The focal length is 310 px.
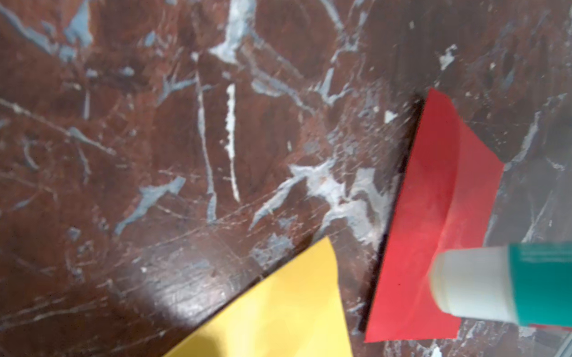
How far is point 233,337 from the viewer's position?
9.4cm

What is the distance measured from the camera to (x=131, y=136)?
0.234 ft

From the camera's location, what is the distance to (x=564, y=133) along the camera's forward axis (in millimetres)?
319

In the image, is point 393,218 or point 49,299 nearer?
point 49,299

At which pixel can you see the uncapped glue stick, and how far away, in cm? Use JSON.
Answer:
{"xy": [546, 288], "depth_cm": 9.5}

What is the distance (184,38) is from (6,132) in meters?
0.05

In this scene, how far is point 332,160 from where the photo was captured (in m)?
0.12

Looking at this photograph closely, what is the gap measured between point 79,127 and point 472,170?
201 mm

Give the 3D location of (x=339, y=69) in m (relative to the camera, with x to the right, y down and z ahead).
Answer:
(0.018, -0.036, 0.121)

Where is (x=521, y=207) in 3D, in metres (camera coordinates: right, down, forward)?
(0.175, 0.024, 0.273)

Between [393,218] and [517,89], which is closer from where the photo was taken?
[393,218]

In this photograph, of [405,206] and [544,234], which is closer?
[405,206]

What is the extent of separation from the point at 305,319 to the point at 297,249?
27mm

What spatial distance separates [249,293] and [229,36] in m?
0.07

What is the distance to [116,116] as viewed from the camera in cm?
6.9

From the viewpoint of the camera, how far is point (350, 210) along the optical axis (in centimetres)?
13.2

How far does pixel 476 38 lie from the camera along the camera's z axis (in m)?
0.19

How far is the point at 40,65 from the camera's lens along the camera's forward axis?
0.06 metres
